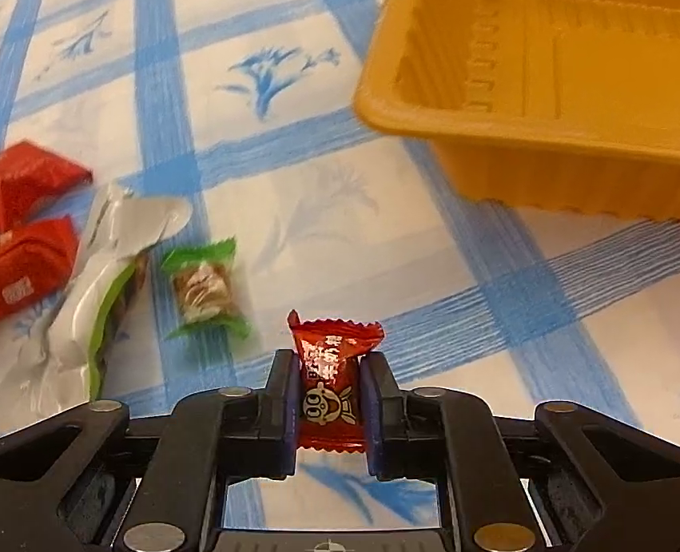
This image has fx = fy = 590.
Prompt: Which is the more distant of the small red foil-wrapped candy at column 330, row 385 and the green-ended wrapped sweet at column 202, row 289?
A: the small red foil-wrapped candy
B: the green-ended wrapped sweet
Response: B: the green-ended wrapped sweet

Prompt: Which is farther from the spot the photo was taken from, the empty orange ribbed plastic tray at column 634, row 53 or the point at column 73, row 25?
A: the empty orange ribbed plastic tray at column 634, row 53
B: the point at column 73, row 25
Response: B: the point at column 73, row 25

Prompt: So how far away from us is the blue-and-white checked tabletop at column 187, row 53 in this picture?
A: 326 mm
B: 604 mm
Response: A: 326 mm

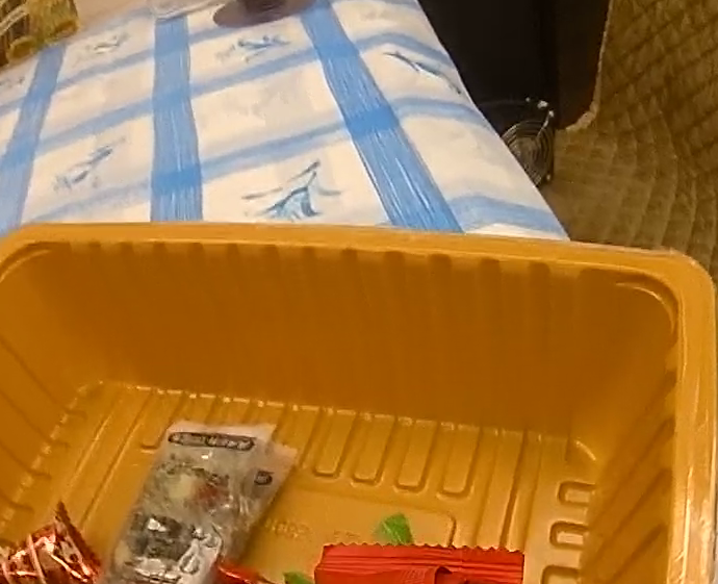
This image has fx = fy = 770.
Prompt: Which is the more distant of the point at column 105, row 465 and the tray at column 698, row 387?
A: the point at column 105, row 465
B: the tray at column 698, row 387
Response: A: the point at column 105, row 465

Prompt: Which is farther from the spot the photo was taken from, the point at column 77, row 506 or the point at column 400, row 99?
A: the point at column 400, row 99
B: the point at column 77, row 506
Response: A: the point at column 400, row 99

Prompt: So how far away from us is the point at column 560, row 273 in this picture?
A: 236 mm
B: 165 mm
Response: A: 236 mm

